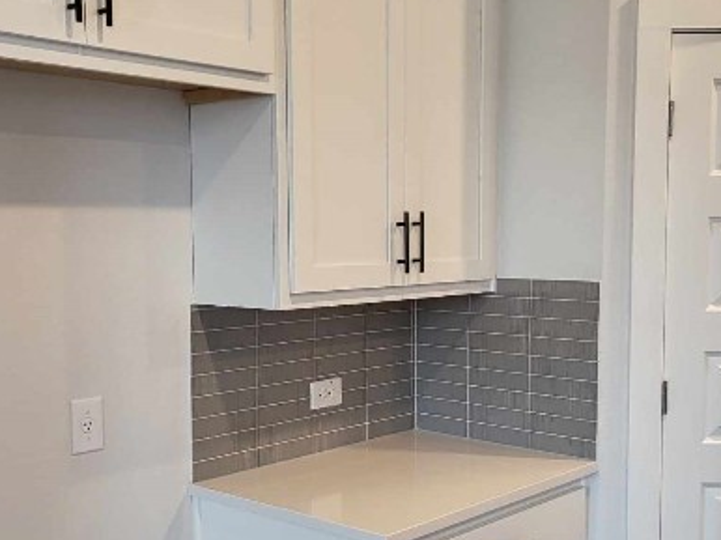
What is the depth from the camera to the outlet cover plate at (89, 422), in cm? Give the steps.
Edge pixels: (86, 397), (87, 454)
True size across the view ≈ 12.6 cm
Size in the image = sqrt((87 - 86)^2 + (454 - 397)^2) = 57 px
Focal length ≈ 1000 px
Depth = focal length * true size / size in the image = 1000 * 12.6 / 57 = 221.1 cm
